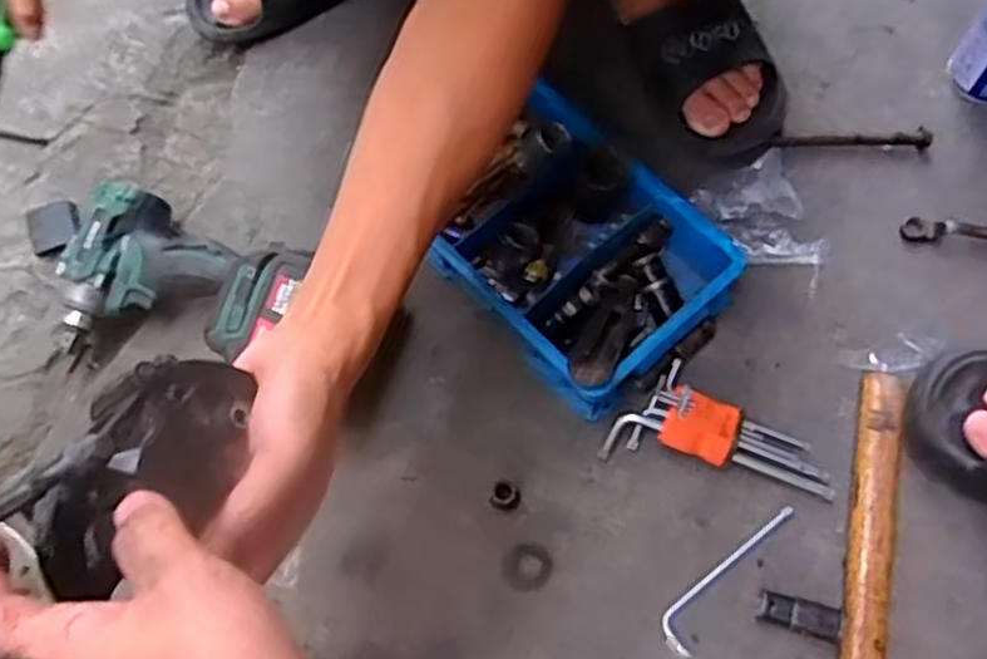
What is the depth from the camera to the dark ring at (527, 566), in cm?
64.6
